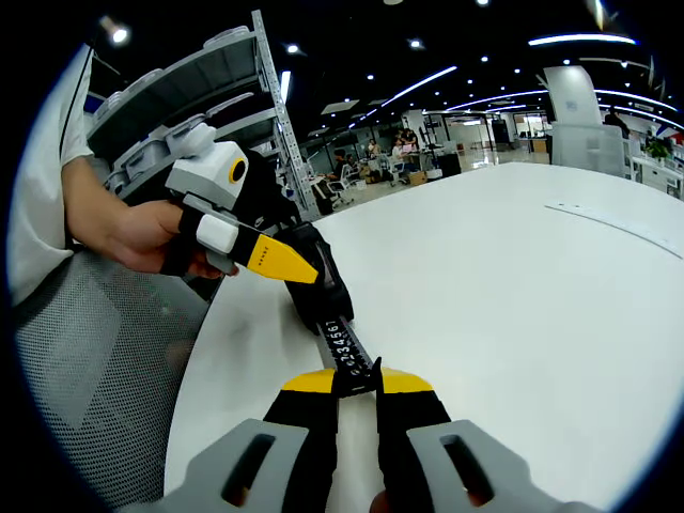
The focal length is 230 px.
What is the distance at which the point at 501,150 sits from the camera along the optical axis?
442.2cm

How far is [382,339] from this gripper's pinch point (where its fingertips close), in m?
0.045

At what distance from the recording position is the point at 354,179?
521.4 centimetres

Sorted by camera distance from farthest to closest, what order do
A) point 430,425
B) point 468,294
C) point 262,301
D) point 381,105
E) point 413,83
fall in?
1. point 381,105
2. point 413,83
3. point 262,301
4. point 468,294
5. point 430,425

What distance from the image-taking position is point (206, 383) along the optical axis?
160mm

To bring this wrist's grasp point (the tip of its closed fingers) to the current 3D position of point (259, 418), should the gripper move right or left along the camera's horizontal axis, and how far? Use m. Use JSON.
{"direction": "left", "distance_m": 0.068}

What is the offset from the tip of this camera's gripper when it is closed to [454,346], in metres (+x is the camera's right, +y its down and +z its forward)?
(0.067, -0.004, 0.011)

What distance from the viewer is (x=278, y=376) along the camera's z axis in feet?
0.512

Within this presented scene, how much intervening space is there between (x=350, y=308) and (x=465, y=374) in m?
0.101

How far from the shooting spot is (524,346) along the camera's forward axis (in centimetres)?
11.1

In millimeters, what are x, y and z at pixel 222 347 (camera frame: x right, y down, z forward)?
(-139, 92, 206)

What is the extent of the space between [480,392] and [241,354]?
0.670 ft

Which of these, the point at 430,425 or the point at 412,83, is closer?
the point at 430,425

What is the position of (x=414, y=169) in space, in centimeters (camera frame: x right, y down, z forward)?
(132.2, -196.7, 435.3)

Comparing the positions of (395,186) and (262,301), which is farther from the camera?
(395,186)

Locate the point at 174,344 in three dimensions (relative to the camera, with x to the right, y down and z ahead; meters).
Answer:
(-0.225, 0.104, 0.211)

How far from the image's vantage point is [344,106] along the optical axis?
4.490 m

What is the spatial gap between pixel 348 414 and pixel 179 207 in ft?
0.662

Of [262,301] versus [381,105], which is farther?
[381,105]

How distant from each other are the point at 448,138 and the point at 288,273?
596.0 cm

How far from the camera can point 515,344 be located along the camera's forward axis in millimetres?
116

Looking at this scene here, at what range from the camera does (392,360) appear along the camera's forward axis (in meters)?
0.144

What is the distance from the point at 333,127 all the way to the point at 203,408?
19.738 feet

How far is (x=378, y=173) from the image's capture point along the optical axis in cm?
502.4

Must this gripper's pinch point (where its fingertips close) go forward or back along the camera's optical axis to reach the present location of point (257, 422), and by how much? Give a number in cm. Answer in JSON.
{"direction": "back", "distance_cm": 6.8}

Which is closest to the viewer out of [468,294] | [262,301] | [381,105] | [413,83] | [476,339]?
[476,339]

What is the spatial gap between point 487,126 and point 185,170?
6750mm
